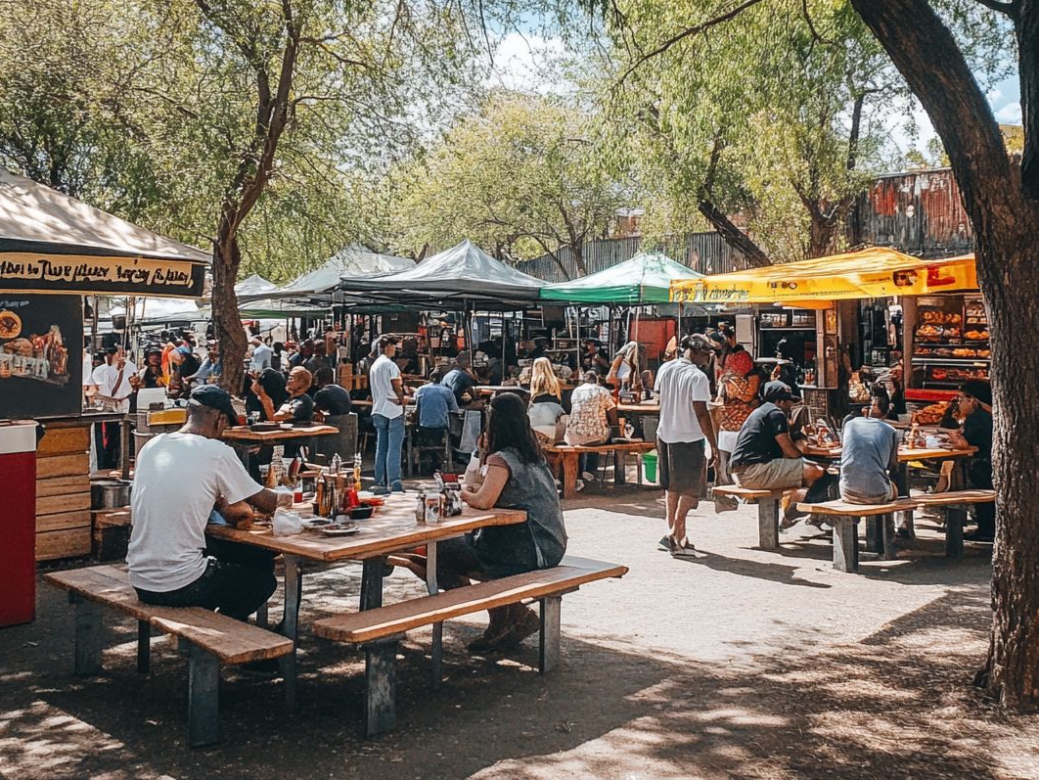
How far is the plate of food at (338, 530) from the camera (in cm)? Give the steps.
Endpoints: (317, 530), (359, 530)
Actual span: about 21.8 cm
Span in the image = 359 - 317 = 42 px
Focal length: about 1020 px
Distance = focal length * actual span / span in the image = 1020 * 21.8 / 42 = 529.4 cm
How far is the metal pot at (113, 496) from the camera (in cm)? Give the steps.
Endpoints: (90, 492), (130, 492)
Actual span: about 33.3 cm
Span in the image = 130 - 90 = 40 px
Distance = focal length * actual span / span in the image = 1020 * 33.3 / 40 = 849.1 cm
